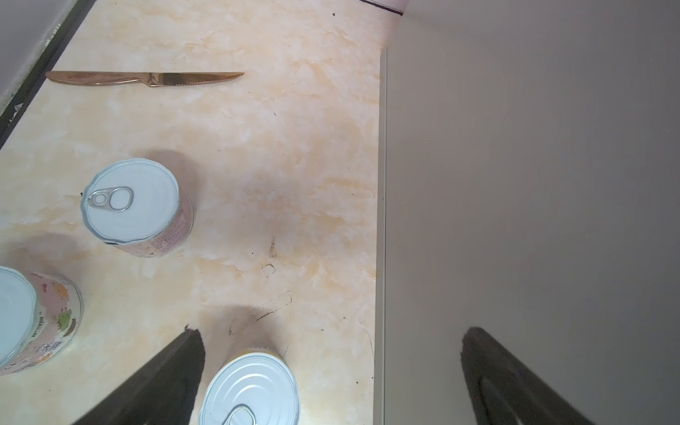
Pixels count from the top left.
[request] What's the distance to the yellow can at [250, 398] from the camera position? I need it in mm. Leave out the unit.
[reply] 218
[request] As seen in the photo, which lies farther from the camera: the spot at pixel [45, 268] or the spot at pixel [375, 41]?
[reply] spot at pixel [375, 41]
[request] I want to know how far the spot at pixel [295, 207] is from the camera. I need it in mm. Leave out the unit.
[reply] 333
[request] Which is farther out, the spot at pixel [232, 335] or the spot at pixel [496, 368]?
[reply] spot at pixel [232, 335]
